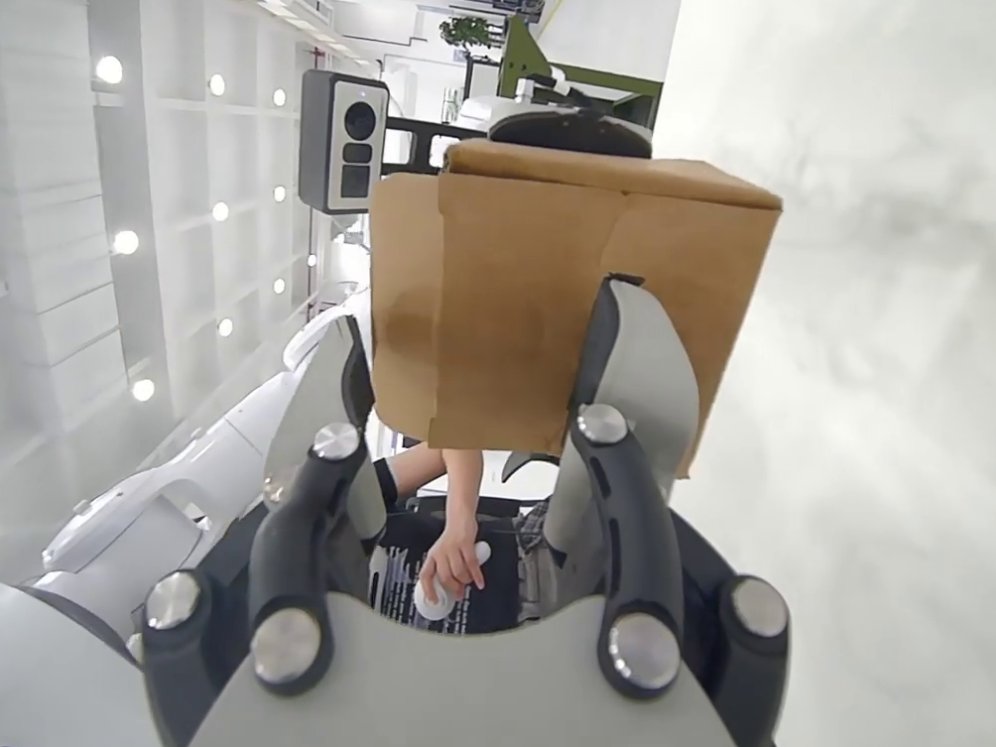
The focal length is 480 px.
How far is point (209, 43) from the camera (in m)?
4.72
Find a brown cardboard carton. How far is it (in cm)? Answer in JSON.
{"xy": [494, 253], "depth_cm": 11.2}
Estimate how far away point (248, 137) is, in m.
5.48
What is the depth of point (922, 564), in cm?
19.4
